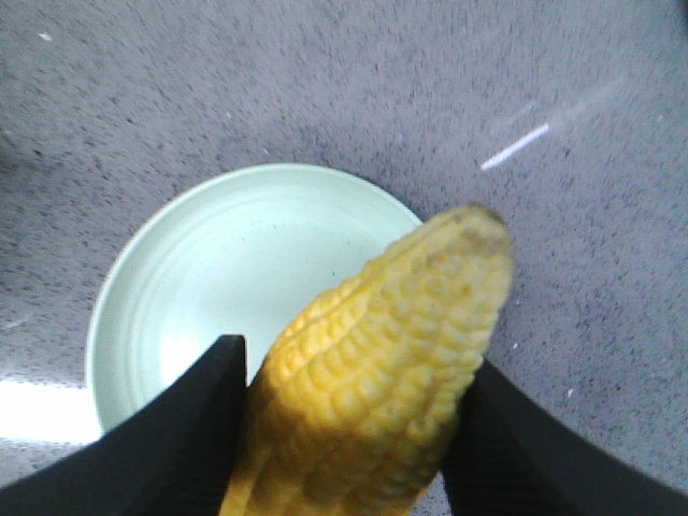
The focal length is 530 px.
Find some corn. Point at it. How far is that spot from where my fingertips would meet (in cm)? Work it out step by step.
Where the fingertips would meet: pixel (349, 375), depth ≈ 12.0 cm
Corn: pixel (357, 389), depth ≈ 9.3 cm
Ahead = object depth − fingertip depth = 9.3 − 12.0 = -2.7 cm
Right of the fingertips ≈ 0.1 cm
Down from the fingertips ≈ -0.4 cm
Total distance = √(ahead² + right² + down²) = √((-2.7)² + 0.1² + (-0.4)²) = 2.7 cm
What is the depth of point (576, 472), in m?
0.069
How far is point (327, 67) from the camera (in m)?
0.322
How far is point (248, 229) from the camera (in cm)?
29.0
